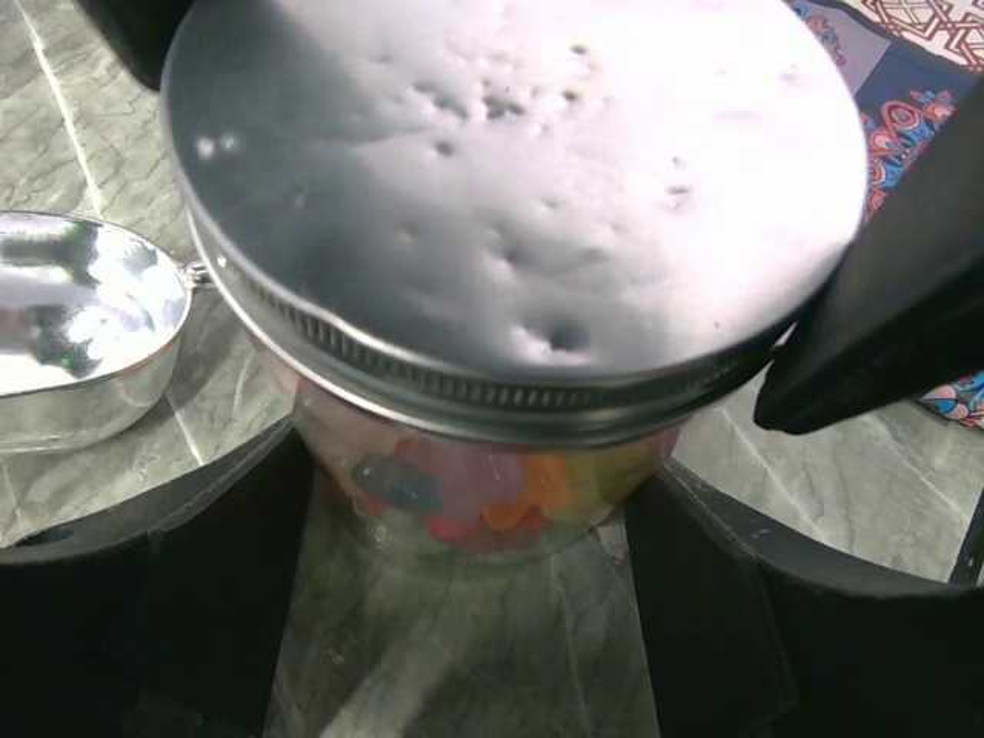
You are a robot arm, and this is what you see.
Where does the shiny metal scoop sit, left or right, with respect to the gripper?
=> left
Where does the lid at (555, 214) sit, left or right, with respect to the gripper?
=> right
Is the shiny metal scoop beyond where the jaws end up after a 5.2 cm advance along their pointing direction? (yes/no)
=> no
